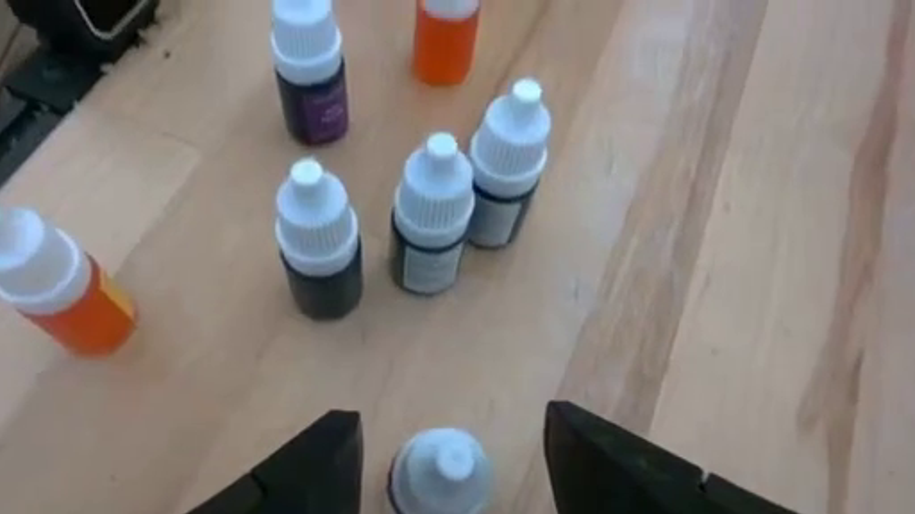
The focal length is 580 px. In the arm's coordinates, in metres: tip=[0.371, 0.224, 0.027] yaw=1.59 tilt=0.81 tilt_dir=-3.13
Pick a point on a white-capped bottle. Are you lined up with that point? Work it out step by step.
White-capped bottle: at (438, 482)
Spot straight below the gripper: (455, 423)
Gap right in the picture ≈ -0.004 m
Gap up in the picture ≈ -0.013 m
Picture right, in the arm's axes = (cos(yaw), sin(yaw)) = (cos(1.59), sin(1.59)) = (-0.019, 1.000)
Picture up, in the arm's axes = (-sin(yaw), cos(yaw)) = (-1.000, -0.019)
Move = gap right × picture right + gap up × picture up = -0.004 × (-0.019, 1.000) + (-0.013) × (-1.000, -0.019) = (0.013, -0.004) m
Goal = tip + move = (0.371, 0.224) + (0.013, -0.004) = (0.384, 0.220) m
Length of the move = √(0.013² + (-0.004)²) = 0.014 m
Lined up (within 0.02 m)? 0.014 < 0.02, so yes
